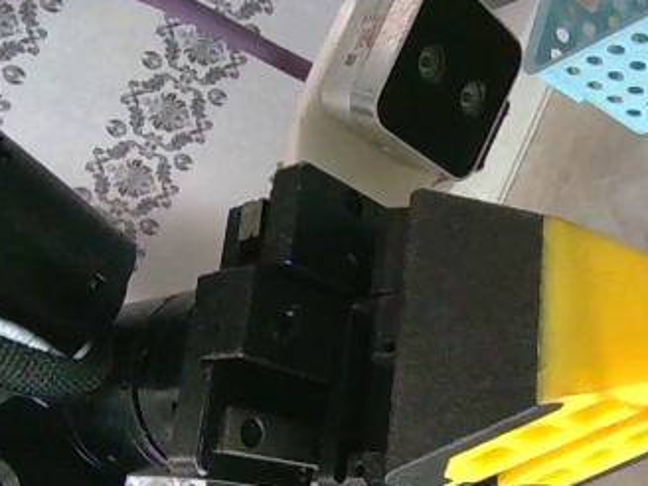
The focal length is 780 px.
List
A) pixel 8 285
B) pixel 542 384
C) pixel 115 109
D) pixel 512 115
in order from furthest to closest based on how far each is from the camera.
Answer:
pixel 115 109, pixel 512 115, pixel 8 285, pixel 542 384

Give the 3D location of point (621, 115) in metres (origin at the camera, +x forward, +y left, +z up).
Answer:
(0.420, -0.165, 0.071)

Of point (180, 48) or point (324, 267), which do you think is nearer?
point (324, 267)

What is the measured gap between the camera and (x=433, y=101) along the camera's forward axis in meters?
0.198

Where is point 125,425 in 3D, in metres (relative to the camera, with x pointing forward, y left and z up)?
(0.220, 0.054, -0.051)

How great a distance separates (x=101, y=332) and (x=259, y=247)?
67 millimetres

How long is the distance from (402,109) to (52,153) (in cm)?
50.0

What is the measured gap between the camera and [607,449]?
15.3 centimetres

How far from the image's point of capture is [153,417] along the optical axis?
0.693 feet

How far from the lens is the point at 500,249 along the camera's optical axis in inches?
5.66

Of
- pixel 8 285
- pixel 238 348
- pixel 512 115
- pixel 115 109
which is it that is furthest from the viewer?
pixel 115 109

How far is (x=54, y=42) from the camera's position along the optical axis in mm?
622

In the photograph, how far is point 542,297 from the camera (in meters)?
0.134

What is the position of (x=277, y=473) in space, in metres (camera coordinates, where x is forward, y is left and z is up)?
(0.163, 0.010, -0.048)

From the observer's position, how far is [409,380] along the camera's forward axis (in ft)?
0.481

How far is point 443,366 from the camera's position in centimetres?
14.3

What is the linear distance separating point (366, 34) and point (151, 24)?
1.560 feet

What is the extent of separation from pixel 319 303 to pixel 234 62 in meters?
0.523

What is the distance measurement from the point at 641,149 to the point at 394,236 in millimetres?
314

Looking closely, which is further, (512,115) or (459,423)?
(512,115)

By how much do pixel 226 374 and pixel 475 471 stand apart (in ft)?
0.175

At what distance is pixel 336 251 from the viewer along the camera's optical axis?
0.555 feet

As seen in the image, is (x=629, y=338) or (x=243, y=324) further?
(x=243, y=324)
